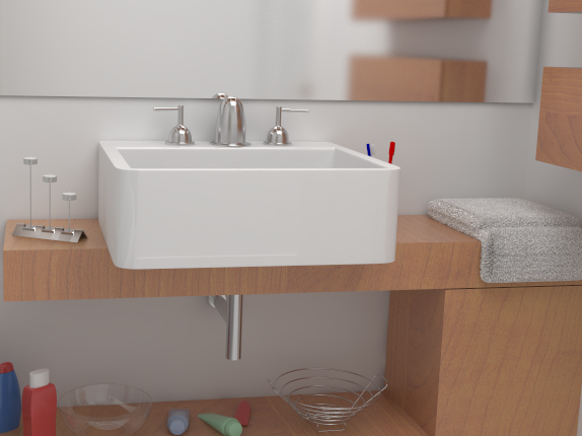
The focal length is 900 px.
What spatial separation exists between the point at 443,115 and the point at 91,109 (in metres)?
1.02

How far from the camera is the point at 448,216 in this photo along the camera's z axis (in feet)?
8.32

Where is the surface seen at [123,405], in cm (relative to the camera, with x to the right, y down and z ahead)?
(-46, 51, 245)

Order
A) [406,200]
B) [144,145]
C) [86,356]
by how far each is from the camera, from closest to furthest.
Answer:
[144,145]
[86,356]
[406,200]

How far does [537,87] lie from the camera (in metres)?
2.71

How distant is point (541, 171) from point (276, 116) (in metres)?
0.82

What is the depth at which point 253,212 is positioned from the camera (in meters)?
1.98

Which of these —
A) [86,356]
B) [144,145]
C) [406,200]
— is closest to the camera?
[144,145]

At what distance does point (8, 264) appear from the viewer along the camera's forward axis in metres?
2.04

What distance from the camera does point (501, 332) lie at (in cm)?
244

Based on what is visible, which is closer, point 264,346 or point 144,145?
point 144,145

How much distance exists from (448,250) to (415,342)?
1.11 feet

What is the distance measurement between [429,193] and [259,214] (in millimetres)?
858

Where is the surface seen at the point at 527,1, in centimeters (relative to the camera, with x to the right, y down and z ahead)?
(68, -63, 266)

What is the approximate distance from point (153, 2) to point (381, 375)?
120 cm

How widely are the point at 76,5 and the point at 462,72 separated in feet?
3.67

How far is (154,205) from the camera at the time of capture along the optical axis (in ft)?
6.29

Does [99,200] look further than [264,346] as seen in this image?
No

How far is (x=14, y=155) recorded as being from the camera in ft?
7.67

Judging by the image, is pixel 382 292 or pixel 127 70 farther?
pixel 382 292

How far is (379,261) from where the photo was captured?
2.09m

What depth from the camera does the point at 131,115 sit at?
241cm

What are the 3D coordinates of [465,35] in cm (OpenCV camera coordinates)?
(50, -52, 262)
